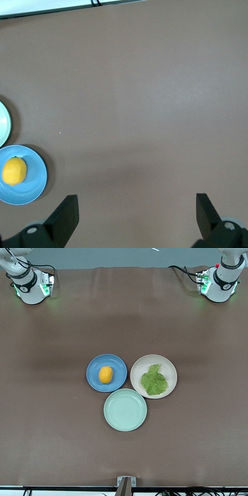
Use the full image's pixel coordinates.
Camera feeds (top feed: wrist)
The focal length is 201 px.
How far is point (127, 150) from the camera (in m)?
0.659
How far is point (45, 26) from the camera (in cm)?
63.7
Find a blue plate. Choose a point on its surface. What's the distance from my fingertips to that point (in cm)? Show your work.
Where the fingertips would meet: at (137, 197), depth ≈ 16.4 cm
Blue plate: at (34, 189), depth ≈ 66.5 cm
Forward = object depth - fingertip depth = 66.5 - 16.4 = 50.1 cm
Right of the fingertips ≈ -37.8 cm
Down from the fingertips ≈ 15.9 cm
Straight-line distance = √(forward² + right² + down²) = √(50.1² + (-37.8)² + 15.9²) = 64.7 cm
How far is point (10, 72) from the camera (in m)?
0.649
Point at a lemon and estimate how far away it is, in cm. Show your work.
Position in the image: (14, 171)
Edge pixels: (14, 157), (14, 185)
Apparent span = 185 - 157 = 28 px
Real span ≈ 8.7 cm
Distance = focal length × real span / apparent span = 201 × 8.7 / 28 = 62.5 cm
